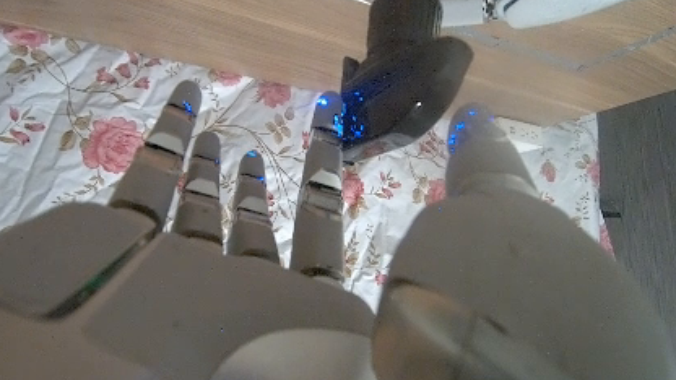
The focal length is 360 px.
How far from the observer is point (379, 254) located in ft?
2.113

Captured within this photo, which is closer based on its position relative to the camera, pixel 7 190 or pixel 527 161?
pixel 7 190

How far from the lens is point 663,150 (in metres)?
1.617

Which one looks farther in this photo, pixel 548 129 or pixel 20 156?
pixel 548 129

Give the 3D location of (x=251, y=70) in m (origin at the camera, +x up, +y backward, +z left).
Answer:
(0.184, -0.587, 0.146)

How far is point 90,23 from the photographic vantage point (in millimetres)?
456

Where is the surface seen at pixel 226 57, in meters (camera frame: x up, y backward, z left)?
(0.191, -0.544, 0.174)

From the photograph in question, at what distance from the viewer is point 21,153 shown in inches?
18.05

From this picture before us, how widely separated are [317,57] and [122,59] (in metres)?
0.299

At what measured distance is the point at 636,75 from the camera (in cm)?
61.0

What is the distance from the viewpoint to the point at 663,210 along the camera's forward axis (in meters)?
1.606

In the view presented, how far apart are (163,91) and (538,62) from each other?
0.577 metres

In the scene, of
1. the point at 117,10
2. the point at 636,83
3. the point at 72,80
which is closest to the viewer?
the point at 117,10

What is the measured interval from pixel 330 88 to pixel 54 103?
0.430m

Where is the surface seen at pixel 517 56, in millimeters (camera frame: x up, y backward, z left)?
(182, -549, -260)

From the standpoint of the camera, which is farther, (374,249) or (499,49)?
(374,249)

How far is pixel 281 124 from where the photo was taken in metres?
0.623

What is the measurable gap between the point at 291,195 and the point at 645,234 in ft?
5.647

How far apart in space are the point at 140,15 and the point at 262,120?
232mm

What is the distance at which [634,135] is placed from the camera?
1698 millimetres

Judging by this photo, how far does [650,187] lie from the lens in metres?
1.640

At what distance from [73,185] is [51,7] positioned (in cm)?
21.6

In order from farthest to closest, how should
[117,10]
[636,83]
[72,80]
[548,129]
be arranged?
1. [548,129]
2. [636,83]
3. [72,80]
4. [117,10]
